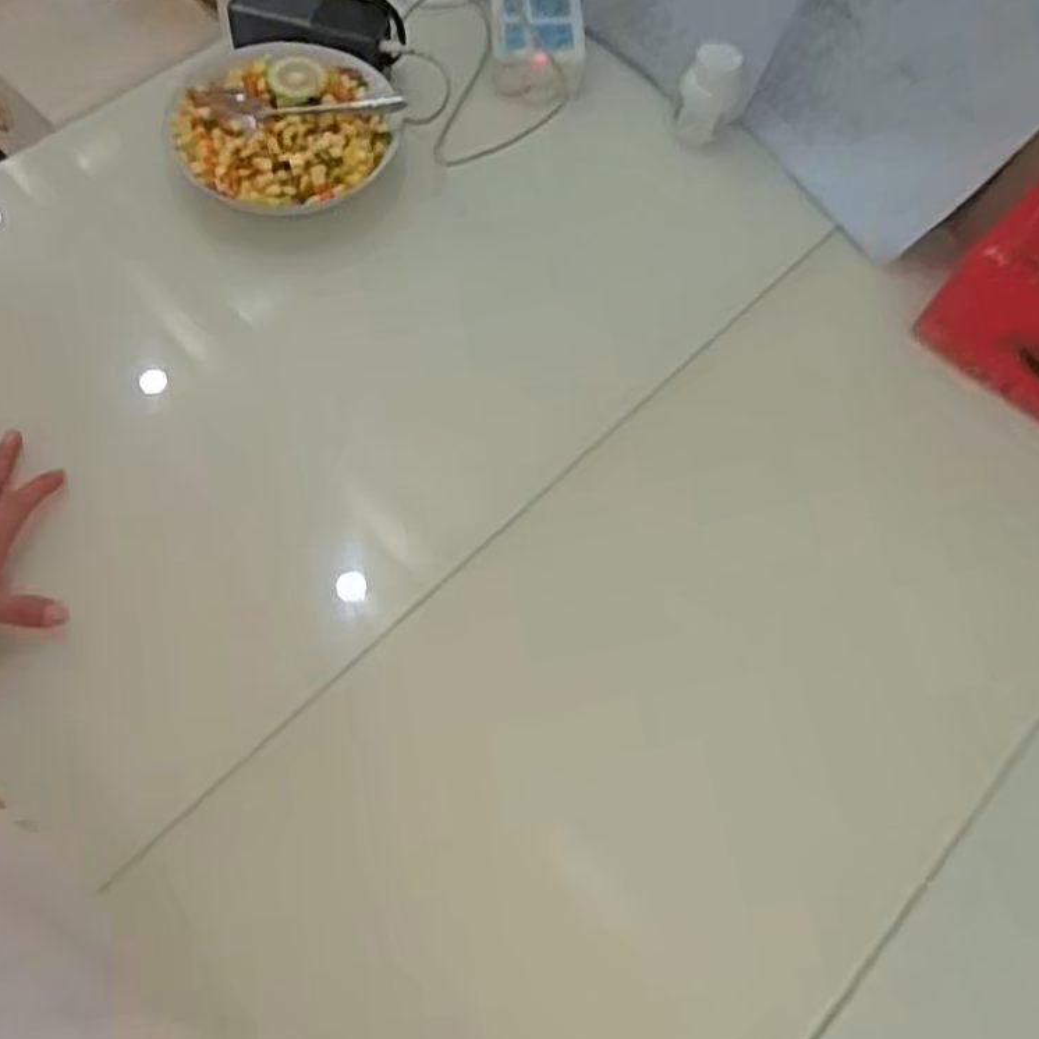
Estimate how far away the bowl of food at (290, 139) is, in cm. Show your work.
Opposite edges: (167, 129), (401, 129)
Physical span ≈ 18.6 cm
Span in the image = 401 − 167 = 234 px
Focal length ≈ 920 px
Distance from the camera = focal length × physical span ÷ span in the image = 920 × 18.6 ÷ 234 = 73.1 cm
